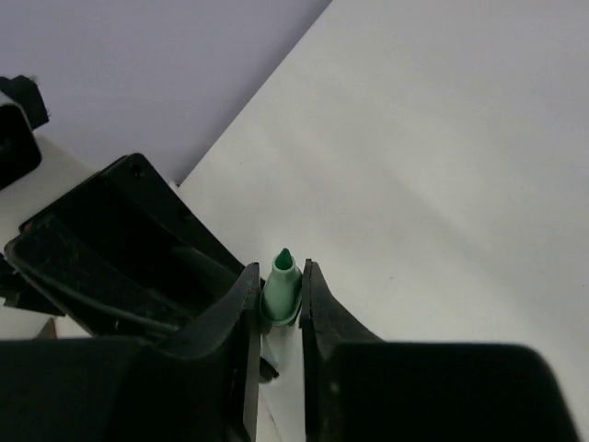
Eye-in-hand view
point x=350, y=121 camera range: 18.3 in.
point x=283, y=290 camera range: 4.9 in.
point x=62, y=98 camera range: 21.4 in.
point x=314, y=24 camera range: 23.9 in.
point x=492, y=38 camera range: 15.0 in.
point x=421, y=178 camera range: 14.6 in.
